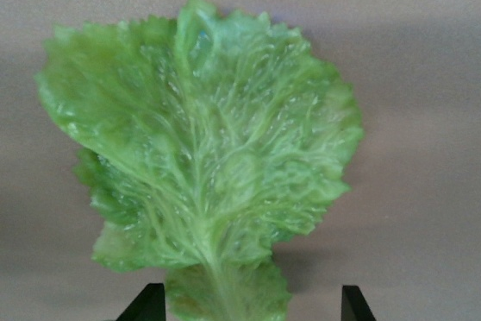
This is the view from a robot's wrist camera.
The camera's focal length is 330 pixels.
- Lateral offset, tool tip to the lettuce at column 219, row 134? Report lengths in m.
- For the lettuce at column 219, row 134: 0.011 m to the left.
